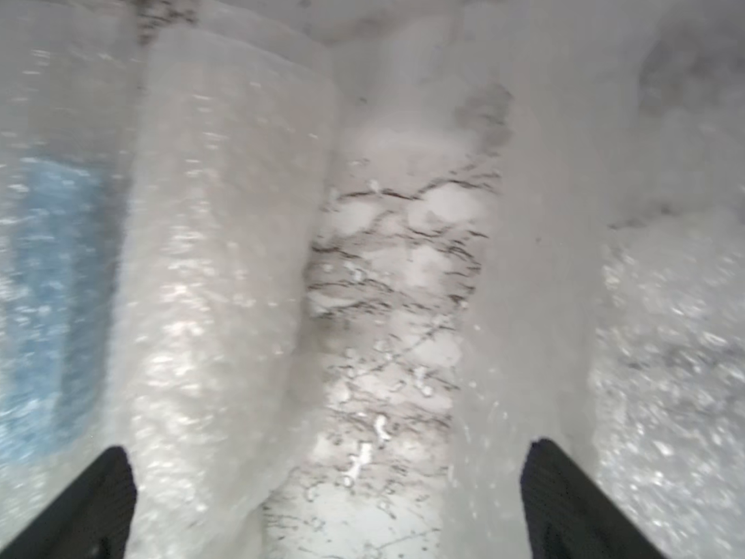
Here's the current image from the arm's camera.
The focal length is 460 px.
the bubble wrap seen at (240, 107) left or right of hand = left
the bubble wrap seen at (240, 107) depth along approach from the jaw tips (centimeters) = 8
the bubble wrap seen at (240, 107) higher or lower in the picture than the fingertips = higher
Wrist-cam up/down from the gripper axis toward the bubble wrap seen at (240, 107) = up
